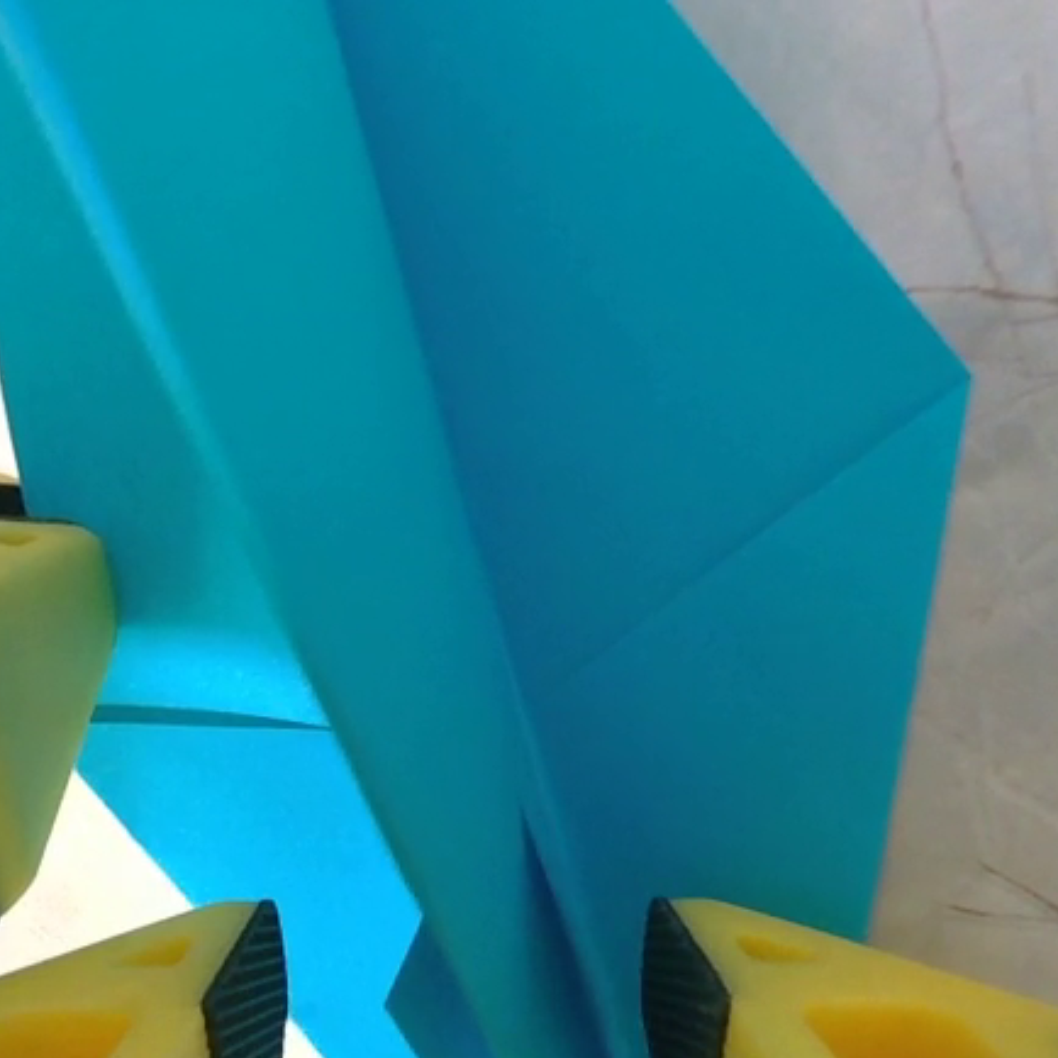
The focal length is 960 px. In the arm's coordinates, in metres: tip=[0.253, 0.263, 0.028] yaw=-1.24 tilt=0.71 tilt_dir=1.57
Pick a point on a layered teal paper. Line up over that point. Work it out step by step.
Layered teal paper: pixel (498, 432)
Spot straight below the gripper: (512, 911)
Error right in the image ≈ -0.008 m
Error up in the image ≈ 0.048 m
Image right, in the arm's axes = (cos(yaw), sin(yaw)) = (cos(-1.24), sin(-1.24)) = (0.325, -0.946)
Image up, in the arm's axes = (-sin(yaw), cos(yaw)) = (0.946, 0.325)
Move = error right × image right + error up × image up = -0.008 × (0.325, -0.946) + 0.048 × (0.946, 0.325) = (0.043, 0.023) m
Target = tip + move = (0.253, 0.263) + (0.043, 0.023) = (0.296, 0.286) m
Length of the move = √(0.043² + 0.023²) = 0.049 m
Lined up to begin with (within 0.02 m)? 0.049 ≥ 0.02, so no
